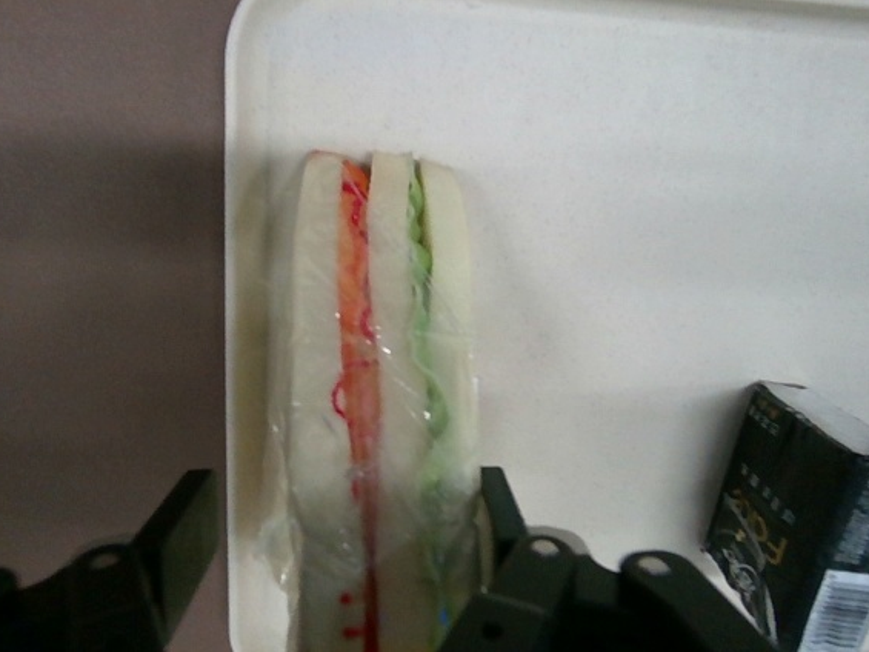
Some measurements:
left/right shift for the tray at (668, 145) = right 9.4 cm
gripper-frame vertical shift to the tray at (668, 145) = up 9.4 cm
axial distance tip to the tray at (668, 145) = 5.2 cm
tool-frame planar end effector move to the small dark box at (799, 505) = right 12.7 cm / down 1.6 cm
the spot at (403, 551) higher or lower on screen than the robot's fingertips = lower
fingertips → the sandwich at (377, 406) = 3.5 cm
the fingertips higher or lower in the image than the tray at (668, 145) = lower
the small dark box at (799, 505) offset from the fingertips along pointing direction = 1.5 cm
